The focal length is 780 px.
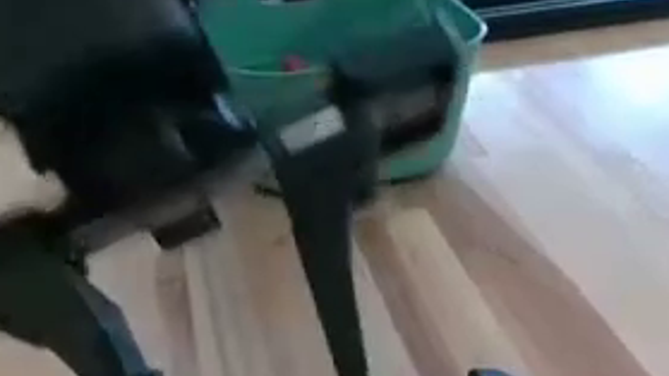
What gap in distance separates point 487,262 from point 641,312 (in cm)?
7.2

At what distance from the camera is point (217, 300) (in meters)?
0.365

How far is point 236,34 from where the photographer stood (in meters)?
0.563

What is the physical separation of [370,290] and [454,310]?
40 mm

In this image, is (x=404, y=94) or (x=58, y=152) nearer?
(x=58, y=152)

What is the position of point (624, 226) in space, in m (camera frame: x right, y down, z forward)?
(0.146, 0.021, 0.414)

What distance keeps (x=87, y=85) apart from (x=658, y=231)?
0.323 meters

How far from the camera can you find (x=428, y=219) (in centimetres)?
42.2

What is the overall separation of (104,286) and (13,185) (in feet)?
0.441

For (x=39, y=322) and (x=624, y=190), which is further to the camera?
(x=624, y=190)

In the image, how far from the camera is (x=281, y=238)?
410mm

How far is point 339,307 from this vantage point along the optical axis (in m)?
0.219

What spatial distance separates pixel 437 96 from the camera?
0.224 metres

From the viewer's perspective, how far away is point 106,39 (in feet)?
0.559

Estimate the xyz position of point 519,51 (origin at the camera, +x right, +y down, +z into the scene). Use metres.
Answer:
(0.138, -0.102, 0.628)

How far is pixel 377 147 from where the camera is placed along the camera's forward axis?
0.221 metres

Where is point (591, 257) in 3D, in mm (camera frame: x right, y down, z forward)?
(123, 35, 391)

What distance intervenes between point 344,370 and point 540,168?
283 millimetres

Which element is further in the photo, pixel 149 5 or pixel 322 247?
pixel 322 247

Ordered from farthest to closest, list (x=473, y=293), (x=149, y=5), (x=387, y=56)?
(x=473, y=293), (x=387, y=56), (x=149, y=5)

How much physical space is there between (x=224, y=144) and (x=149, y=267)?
0.631 ft

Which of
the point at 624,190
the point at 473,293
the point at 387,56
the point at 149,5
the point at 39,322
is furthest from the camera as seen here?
the point at 624,190

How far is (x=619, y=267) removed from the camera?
1.256ft
